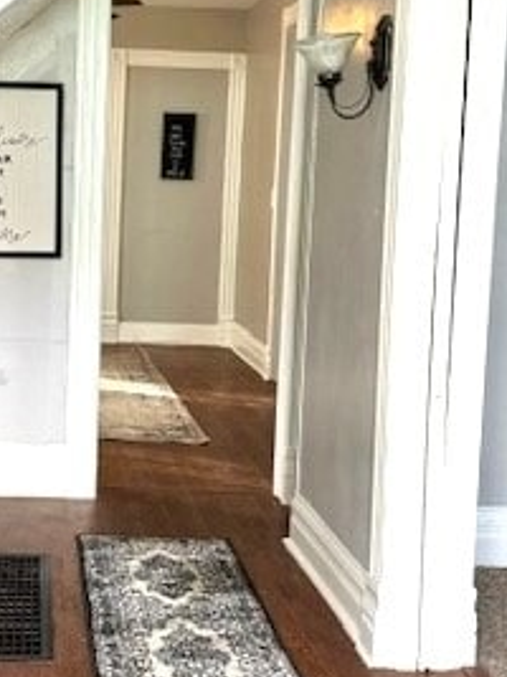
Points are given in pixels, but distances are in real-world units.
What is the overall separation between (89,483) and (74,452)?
0.44 ft

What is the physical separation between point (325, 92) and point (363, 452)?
121 cm

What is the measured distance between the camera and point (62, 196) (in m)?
4.16

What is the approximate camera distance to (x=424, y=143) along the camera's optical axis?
2.86 meters

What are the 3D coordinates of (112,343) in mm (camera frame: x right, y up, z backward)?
(-1061, -38, -8335)

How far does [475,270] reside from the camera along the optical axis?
290 cm

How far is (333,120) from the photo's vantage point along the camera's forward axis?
3606 mm

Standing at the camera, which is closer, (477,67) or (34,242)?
(477,67)

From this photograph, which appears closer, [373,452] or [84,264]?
[373,452]

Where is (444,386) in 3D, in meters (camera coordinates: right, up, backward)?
(0.48, -0.12, -2.93)

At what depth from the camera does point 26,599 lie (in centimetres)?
325

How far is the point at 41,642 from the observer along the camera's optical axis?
9.72 feet

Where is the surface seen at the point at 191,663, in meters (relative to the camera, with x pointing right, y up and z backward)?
(-0.16, -0.83, -2.90)

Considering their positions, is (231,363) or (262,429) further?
(231,363)

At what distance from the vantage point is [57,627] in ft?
10.1

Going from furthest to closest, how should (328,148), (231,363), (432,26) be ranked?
1. (231,363)
2. (328,148)
3. (432,26)

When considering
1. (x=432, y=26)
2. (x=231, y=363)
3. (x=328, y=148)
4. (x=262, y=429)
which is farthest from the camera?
(x=231, y=363)

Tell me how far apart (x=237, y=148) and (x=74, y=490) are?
4693 millimetres

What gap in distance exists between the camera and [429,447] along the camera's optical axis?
2.95 meters

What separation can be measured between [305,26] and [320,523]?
5.90ft

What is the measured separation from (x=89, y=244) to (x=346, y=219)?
3.86 feet

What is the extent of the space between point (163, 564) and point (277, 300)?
10.7 feet

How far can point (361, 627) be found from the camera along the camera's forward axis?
3107 mm
